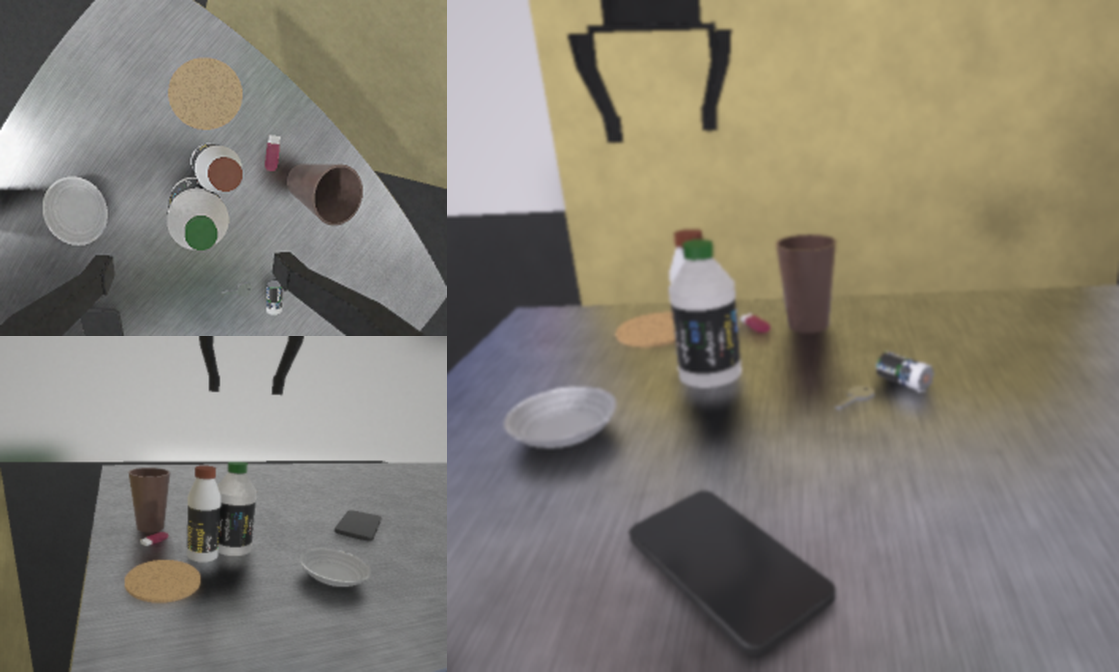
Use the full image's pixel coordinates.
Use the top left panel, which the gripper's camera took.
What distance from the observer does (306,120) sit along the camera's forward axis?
1.317 ft

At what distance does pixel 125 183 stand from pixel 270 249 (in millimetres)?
232

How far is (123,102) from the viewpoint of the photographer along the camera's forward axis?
1.175ft

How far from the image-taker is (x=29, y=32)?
98.0cm

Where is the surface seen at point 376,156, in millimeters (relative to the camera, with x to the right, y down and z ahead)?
(609, -60, 1032)

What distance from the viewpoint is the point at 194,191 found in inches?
11.31

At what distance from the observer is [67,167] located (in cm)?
35.4

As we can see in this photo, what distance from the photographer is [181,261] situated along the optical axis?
0.40 meters

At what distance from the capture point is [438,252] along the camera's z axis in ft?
4.85

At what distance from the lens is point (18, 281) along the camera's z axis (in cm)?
35.5

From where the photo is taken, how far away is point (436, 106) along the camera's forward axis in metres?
0.54

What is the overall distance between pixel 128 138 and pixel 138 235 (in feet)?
0.45

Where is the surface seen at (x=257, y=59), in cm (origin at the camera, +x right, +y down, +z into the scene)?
(5.0, -15.1, 38.1)

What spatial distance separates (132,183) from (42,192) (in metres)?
0.14

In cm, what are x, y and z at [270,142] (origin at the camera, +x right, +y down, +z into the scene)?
(6.4, -3.6, 38.7)
